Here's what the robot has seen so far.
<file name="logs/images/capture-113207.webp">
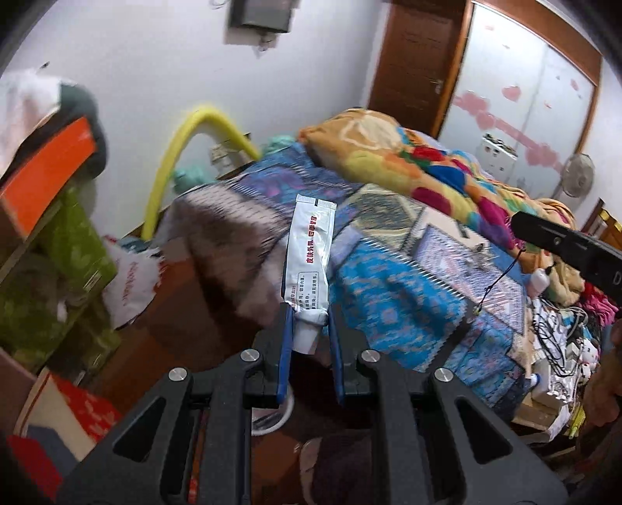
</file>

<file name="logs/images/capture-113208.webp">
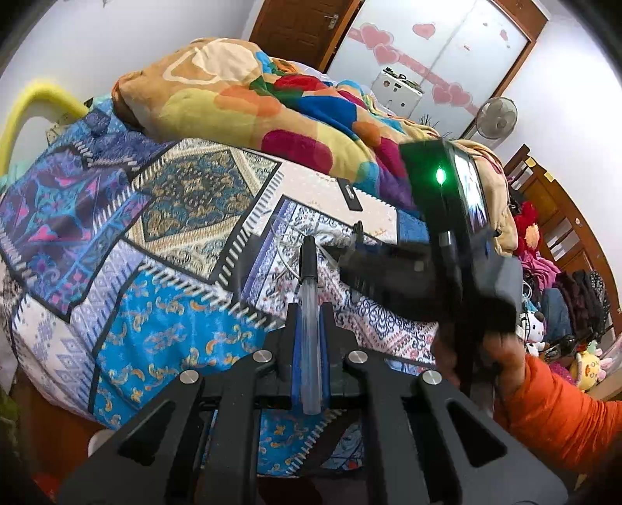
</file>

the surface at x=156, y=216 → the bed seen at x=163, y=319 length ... 13 cm
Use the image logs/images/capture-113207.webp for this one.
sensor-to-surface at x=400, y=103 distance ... 234 cm
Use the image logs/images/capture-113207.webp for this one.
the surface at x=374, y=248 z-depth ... 46 cm
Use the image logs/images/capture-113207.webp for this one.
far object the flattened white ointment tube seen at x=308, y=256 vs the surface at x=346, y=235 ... the surface at x=346, y=235
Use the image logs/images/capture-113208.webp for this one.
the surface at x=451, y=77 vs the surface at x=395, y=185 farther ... the surface at x=451, y=77
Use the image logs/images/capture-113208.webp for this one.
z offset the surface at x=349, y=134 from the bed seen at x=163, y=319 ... 27 cm
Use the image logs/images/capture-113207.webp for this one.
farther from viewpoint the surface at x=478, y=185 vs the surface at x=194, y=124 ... the surface at x=194, y=124
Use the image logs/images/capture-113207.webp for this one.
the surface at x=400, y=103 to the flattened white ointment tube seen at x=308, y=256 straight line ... 302 cm
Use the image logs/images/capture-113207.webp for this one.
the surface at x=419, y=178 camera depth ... 65 cm
